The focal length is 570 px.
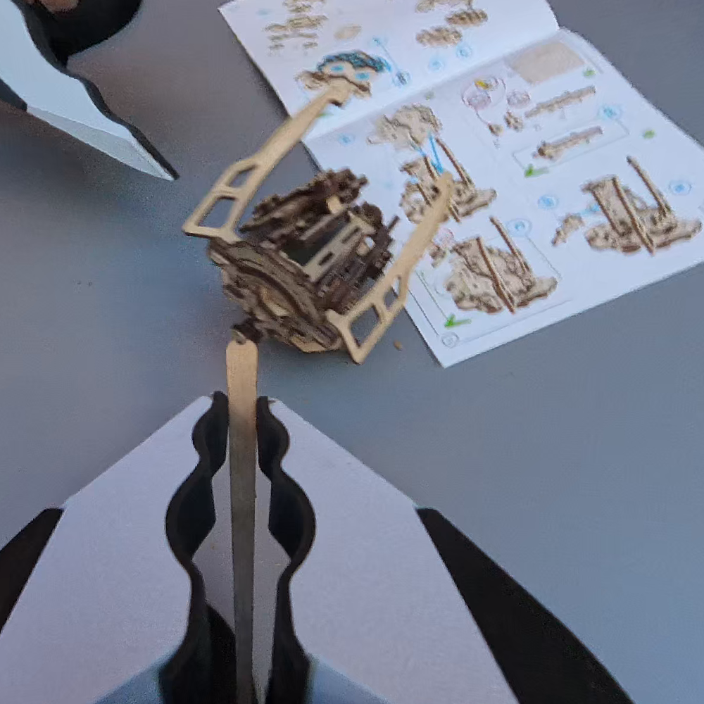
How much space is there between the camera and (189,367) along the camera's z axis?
0.795 feet

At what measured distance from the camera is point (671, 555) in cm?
19.1

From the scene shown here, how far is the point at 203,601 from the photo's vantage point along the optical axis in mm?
72

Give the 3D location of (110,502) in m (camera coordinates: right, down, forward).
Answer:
(-0.041, 0.026, 0.087)

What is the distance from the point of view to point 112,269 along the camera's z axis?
0.279 m

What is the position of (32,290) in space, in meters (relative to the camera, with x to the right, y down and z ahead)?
(-0.167, -0.031, 0.275)

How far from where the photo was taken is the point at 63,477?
0.703ft

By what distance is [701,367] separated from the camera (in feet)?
0.750

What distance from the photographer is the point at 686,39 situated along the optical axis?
1.077ft

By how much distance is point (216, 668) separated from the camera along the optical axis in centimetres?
16.1

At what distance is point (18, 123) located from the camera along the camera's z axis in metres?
0.356
